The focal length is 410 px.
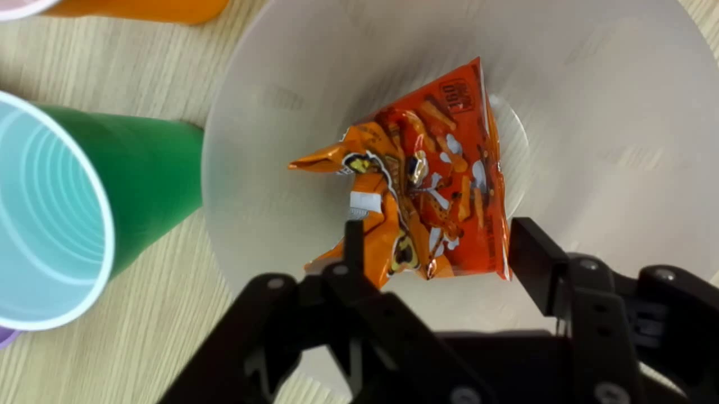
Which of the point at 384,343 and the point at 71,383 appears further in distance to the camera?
the point at 71,383

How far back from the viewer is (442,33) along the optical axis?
0.213 meters

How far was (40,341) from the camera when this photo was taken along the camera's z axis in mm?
320

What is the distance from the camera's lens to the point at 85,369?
1.046ft

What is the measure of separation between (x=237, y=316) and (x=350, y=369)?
3.3cm

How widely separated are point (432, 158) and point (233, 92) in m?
0.093

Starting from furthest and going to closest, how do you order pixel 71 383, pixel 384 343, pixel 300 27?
pixel 71 383 → pixel 300 27 → pixel 384 343

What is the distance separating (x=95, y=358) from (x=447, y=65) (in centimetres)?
32.9

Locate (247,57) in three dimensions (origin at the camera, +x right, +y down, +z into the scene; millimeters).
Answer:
(-45, -57, 162)

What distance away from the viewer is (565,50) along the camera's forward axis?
20.3cm

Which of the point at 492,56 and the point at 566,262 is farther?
the point at 492,56

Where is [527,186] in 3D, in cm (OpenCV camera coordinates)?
(9.5, -0.9, 23.6)

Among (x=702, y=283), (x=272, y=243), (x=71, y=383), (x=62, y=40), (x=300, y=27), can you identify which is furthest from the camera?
(x=71, y=383)

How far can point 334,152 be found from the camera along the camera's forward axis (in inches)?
7.12

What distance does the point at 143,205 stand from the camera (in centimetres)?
17.0

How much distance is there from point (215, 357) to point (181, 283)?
222mm

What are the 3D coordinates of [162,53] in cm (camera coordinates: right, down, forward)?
(-12.2, -9.1, 25.2)

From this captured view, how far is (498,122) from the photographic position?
0.231 meters

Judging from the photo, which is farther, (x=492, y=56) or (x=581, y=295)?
(x=492, y=56)

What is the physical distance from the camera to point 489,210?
0.189 metres

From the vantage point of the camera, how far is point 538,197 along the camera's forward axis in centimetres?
23.5

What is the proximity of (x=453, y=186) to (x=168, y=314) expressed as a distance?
0.226 meters

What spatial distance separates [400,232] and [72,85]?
23.8cm
